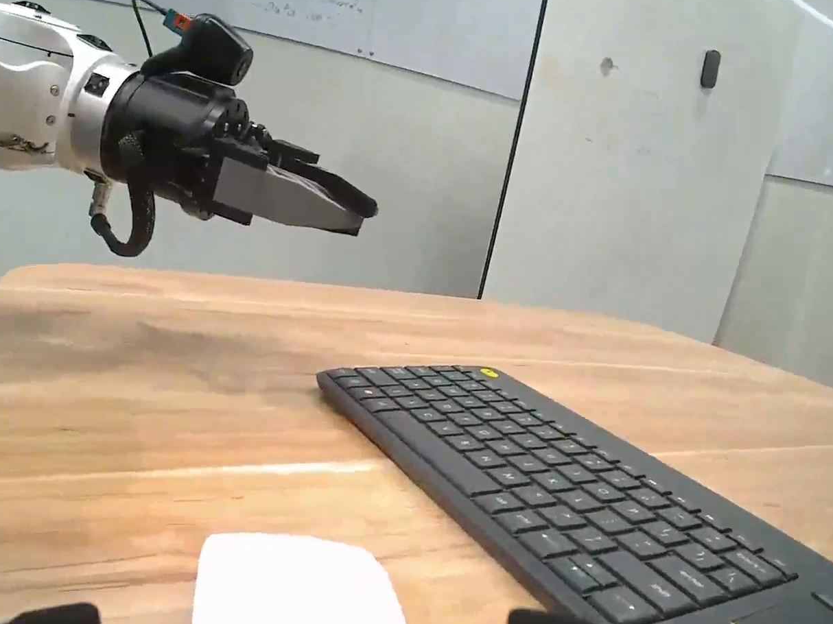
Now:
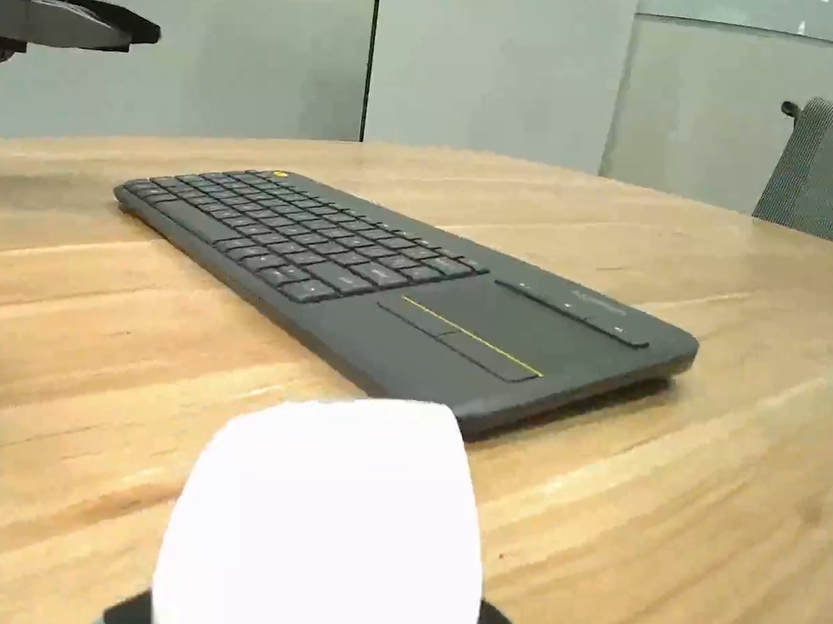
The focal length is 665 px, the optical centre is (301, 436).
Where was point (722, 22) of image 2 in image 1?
out of view
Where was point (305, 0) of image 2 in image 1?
[441, 142]
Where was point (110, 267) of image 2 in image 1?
[350, 511]
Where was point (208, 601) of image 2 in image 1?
out of view
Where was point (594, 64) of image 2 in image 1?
[720, 224]
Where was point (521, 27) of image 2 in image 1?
[651, 184]
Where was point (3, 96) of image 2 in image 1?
hidden
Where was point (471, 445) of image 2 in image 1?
out of view
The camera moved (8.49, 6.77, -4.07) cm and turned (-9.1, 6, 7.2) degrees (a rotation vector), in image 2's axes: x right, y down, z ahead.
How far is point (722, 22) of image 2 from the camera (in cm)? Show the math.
Match in image 1: out of view, so can't triangulate
Estimated depth ≈ 227.9 cm
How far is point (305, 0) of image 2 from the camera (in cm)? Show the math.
Match in image 1: (441, 142)
Lens distortion: too large to triangulate
Estimated depth ≈ 205.8 cm
